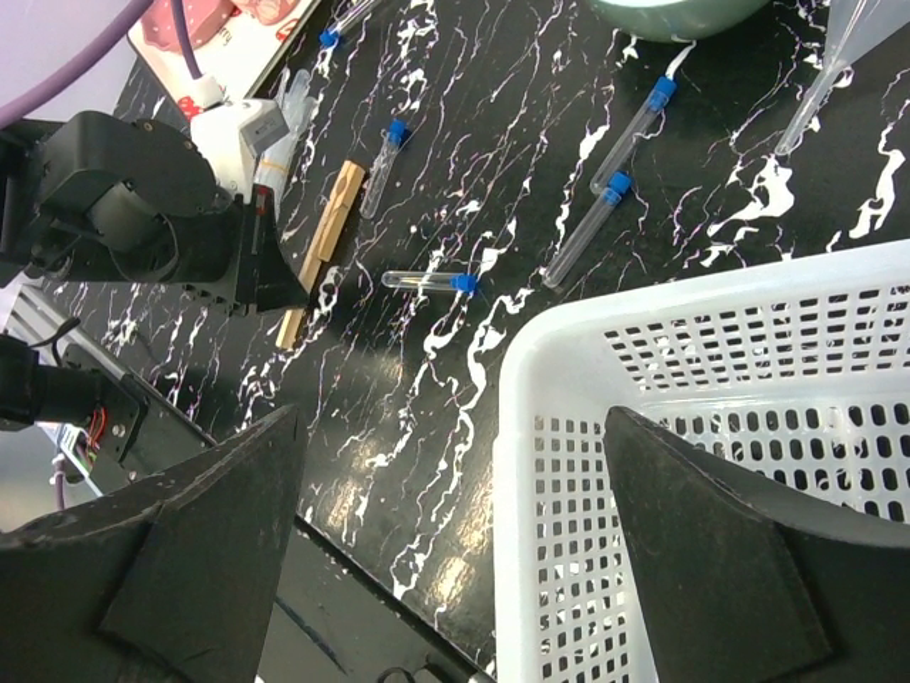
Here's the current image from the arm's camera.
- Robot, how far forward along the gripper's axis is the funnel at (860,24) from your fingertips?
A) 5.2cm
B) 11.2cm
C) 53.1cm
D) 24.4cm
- D
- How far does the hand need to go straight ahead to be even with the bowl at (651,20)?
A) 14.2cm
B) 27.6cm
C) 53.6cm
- B
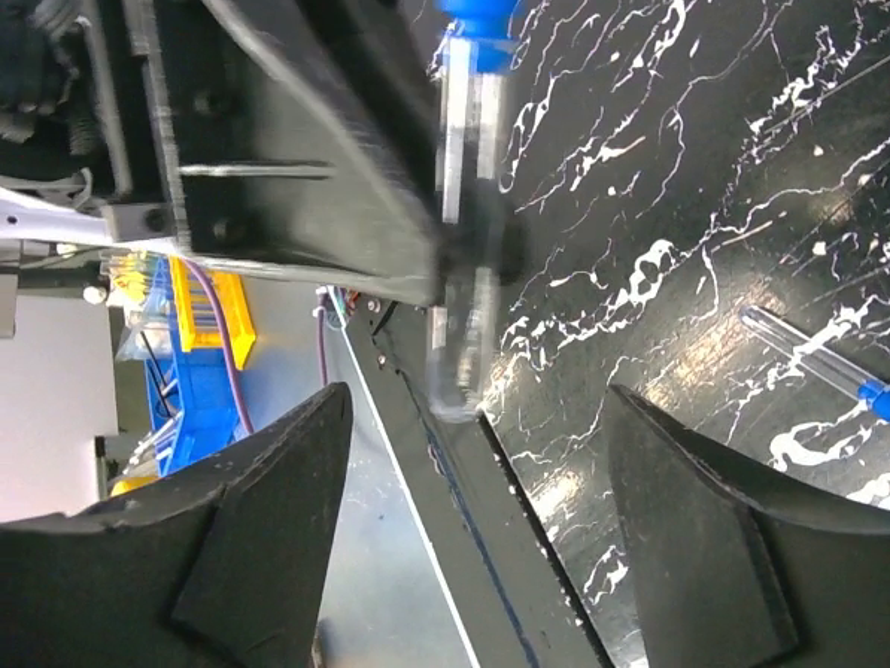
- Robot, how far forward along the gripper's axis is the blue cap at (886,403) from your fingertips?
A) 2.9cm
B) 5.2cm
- B
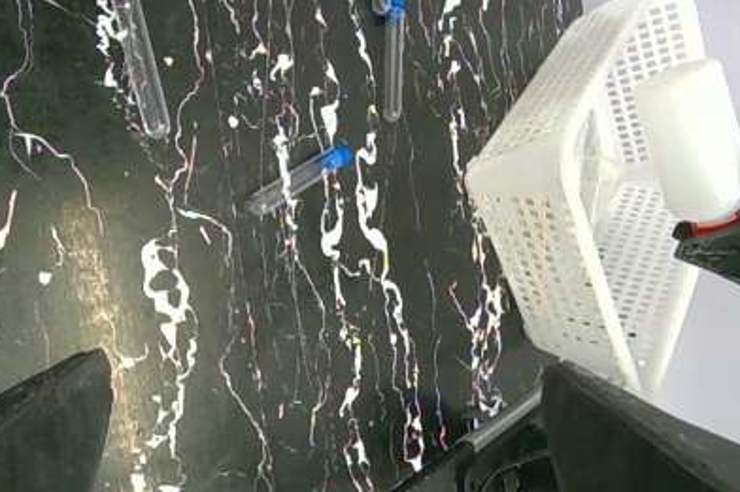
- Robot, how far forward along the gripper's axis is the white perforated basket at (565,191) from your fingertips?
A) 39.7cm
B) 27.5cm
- B
